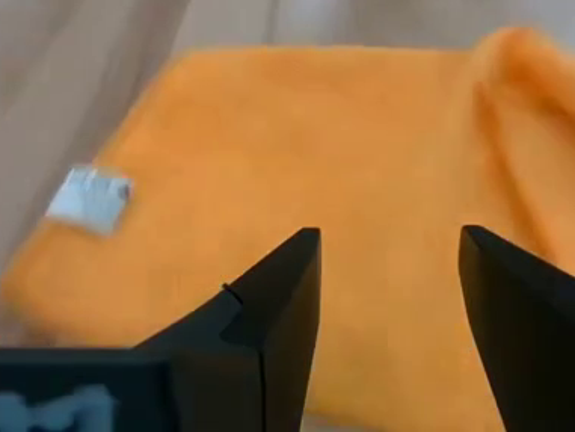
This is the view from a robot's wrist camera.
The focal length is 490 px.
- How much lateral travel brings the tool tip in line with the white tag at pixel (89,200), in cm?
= left by 9.6
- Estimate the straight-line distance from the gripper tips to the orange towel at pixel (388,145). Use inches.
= 4.5
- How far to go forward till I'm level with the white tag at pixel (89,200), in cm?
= 5.4
